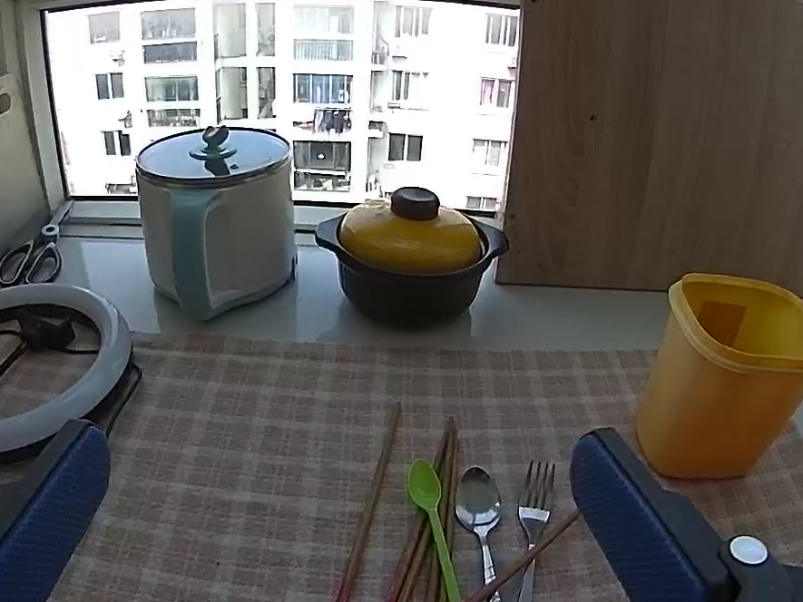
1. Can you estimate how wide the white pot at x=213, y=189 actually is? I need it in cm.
15.7 cm.
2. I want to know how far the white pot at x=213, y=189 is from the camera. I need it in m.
0.504 m.
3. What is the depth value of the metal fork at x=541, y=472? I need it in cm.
39.7 cm.
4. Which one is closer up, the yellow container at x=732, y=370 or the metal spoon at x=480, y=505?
The yellow container.
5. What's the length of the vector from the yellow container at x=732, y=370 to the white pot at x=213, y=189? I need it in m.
0.453 m.
